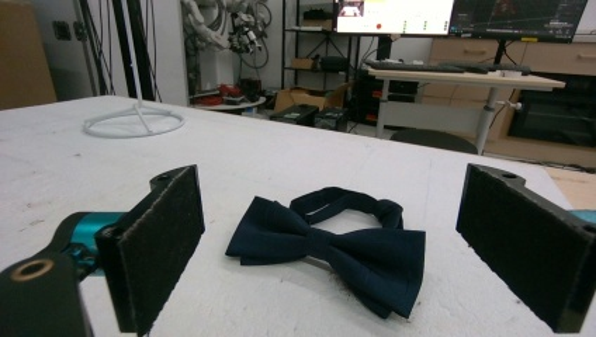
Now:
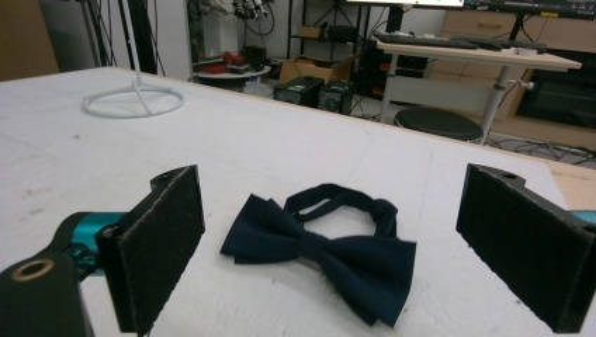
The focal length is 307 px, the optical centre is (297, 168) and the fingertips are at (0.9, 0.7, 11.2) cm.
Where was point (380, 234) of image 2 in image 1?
[388, 228]
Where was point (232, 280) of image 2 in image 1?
[239, 280]
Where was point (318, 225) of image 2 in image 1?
[323, 226]
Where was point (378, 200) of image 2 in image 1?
[383, 200]
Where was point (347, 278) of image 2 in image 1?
[358, 272]
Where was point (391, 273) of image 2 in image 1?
[402, 263]
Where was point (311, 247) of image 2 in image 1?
[319, 243]
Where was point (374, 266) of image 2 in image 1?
[384, 257]
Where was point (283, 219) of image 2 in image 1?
[288, 217]
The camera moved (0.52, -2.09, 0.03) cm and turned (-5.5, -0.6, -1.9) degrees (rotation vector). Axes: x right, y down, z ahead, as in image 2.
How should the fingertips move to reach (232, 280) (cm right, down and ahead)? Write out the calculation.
In image 1: (239, 280)
Lens distortion: small
Without the rotation = (239, 280) rotated by (5.5, 0.6, 1.9) degrees = (241, 246)
Disparity in y = 246 − 280 = -34 px
Pixels from centre = 246 − 168 = 78 px
Depth = (focal length × move down − pixels from centre × move ahead) / disparity = (307 × (-2.09) − 78 × 0.03) / (-34) = (-641.63 − 2.34) / (-34) = -643.97 / (-34) = 18.9 cm
Right of the camera = (x − centre x) × depth / focal length = (232 − 297) × 18.9 / 307 = -4.0 cm
Down from the camera = (y − centre y) × depth / focal length = (280 − 168) × 18.9 / 307 = 6.9 cm
From the fingertips = (right, down, depth) − fingertips = (-4.0, 6.9, 18.9) − (0.9, 0.7, 11.2) = (-4.9, 6.2, 7.7) cm
If I closed now, would that point be between the fingertips? no
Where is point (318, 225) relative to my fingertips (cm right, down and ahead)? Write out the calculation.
In image 1: (323, 226)
Lens distortion: small
Without the rotation = (323, 226) rotated by (5.5, 0.6, 1.9) degrees = (324, 197)
Disparity in y = 197 − 225 = -28 px
Pixels from centre = 197 − 168 = 29 px
Depth = (focal length × move down − pixels from centre × move ahead) / disparity = (307 × (-2.09) − 29 × 0.03) / (-28) = (-641.63 − 0.87) / (-28) = -642.5 / (-28) = 22.9 cm
Right of the camera = (x − centre x) × depth / focal length = (318 − 297) × 22.9 / 307 = 1.6 cm
Down from the camera = (y − centre y) × depth / focal length = (225 − 168) × 22.9 / 307 = 4.3 cm
From the fingertips = (right, down, depth) − fingertips = (1.6, 4.3, 22.9) − (0.9, 0.7, 11.2) = (0.7, 3.6, 11.7) cm
If I closed now, would that point be between the fingertips? no
